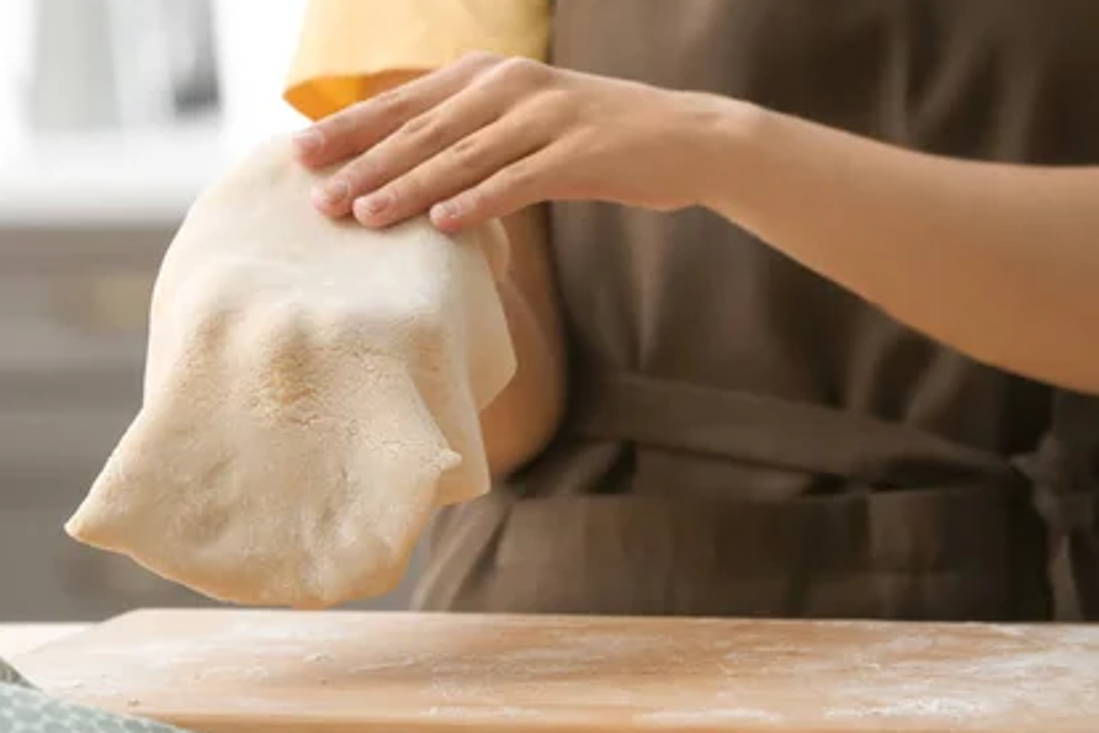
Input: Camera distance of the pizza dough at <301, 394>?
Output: 4.5 ft
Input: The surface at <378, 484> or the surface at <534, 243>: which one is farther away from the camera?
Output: the surface at <534, 243>
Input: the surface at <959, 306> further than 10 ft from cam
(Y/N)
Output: N
